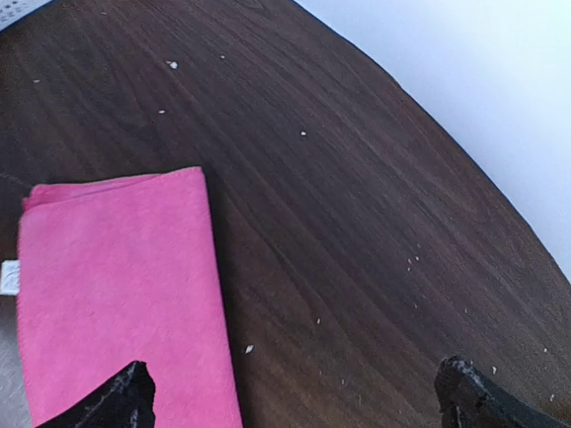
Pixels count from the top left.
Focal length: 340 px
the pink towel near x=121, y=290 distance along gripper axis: 9 centimetres
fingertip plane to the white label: 9 centimetres
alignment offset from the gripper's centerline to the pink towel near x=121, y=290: left: 11 centimetres and down: 4 centimetres
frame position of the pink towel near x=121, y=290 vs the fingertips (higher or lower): higher
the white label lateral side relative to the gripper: left
